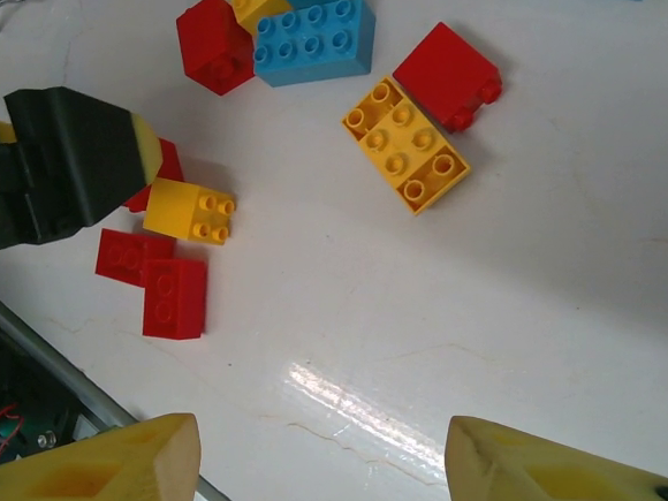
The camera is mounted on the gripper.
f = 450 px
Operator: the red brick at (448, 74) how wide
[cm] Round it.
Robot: Roughly 4 cm
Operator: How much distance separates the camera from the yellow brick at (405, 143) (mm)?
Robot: Roughly 207 mm
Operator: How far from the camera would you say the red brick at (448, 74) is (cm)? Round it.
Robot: Roughly 20 cm
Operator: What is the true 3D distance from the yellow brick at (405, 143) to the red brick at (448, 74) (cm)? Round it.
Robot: Roughly 4 cm
